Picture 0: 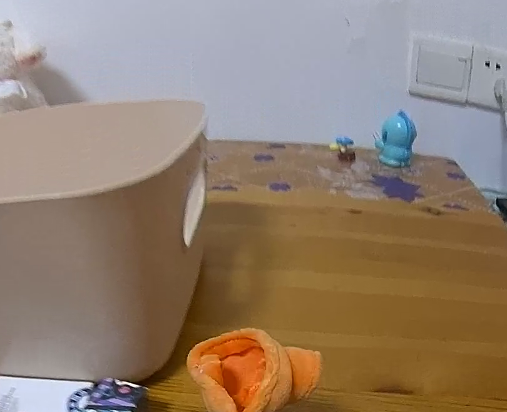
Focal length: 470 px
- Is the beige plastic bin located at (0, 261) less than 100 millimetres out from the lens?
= no
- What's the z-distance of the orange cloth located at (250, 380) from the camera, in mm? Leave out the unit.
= 135
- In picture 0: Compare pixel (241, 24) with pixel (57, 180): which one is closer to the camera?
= pixel (57, 180)
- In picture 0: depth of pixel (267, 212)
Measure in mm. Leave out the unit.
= 450
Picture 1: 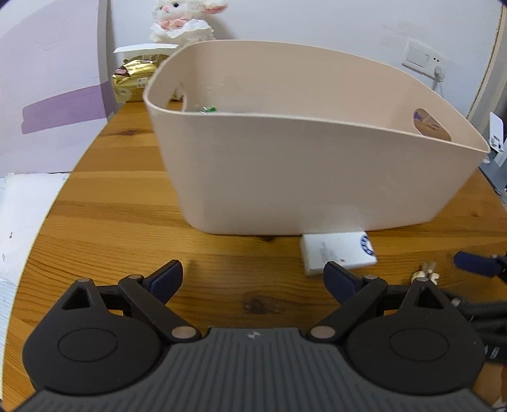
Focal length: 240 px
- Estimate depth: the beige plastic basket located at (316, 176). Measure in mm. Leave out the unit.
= 133
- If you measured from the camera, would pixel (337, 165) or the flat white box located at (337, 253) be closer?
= pixel (337, 165)
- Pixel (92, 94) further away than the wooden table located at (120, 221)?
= yes
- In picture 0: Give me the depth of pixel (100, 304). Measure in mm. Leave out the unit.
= 200
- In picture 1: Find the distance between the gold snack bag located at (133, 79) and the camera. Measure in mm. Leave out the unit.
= 333
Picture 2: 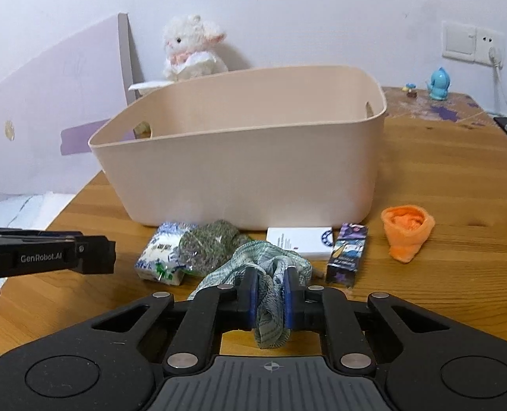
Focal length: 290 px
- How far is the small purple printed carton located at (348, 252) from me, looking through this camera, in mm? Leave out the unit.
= 227
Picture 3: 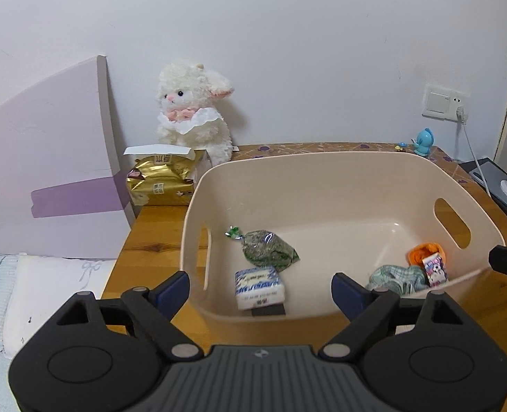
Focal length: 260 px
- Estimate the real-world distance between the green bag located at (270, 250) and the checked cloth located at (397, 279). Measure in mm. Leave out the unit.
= 153
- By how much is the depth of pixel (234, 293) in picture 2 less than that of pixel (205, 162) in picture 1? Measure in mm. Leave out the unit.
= 24
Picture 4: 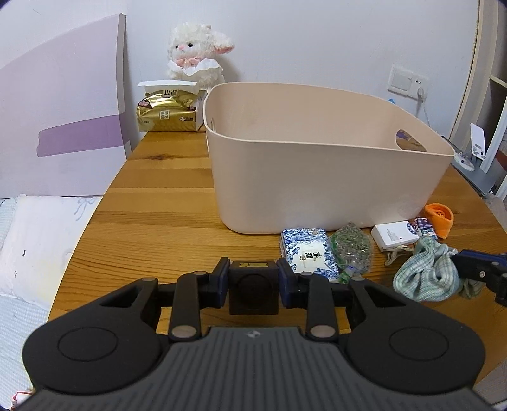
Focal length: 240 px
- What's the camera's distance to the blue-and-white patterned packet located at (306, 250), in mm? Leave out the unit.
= 218
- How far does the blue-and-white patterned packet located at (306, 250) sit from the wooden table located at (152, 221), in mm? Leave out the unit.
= 178
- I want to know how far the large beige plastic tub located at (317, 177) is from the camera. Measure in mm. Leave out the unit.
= 197
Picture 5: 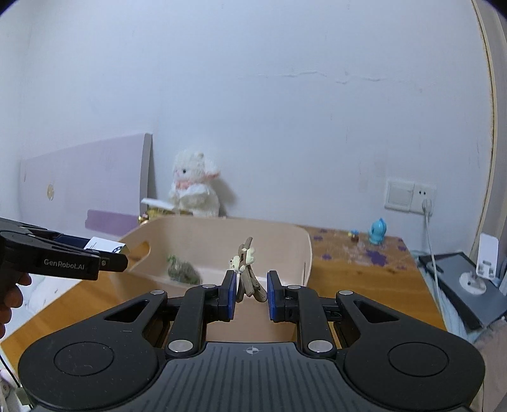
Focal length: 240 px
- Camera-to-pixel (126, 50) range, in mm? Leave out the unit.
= 654
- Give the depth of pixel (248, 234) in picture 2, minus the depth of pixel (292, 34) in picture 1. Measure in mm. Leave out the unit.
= -164
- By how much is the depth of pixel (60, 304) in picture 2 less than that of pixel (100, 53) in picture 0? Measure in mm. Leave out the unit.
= 387
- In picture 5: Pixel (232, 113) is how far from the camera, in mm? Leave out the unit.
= 663
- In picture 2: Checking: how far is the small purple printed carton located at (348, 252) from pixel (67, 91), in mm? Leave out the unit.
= 937
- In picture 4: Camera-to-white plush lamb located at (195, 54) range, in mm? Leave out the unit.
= 443
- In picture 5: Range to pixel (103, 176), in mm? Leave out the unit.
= 802
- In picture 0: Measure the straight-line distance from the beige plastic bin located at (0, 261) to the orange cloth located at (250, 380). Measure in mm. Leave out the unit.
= 127
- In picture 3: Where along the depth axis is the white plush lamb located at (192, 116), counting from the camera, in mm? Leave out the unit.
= 463
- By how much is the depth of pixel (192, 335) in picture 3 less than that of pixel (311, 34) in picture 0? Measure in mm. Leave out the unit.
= 365
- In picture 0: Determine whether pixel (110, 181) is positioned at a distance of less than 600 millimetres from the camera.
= yes
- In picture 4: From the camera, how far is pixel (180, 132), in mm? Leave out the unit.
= 448
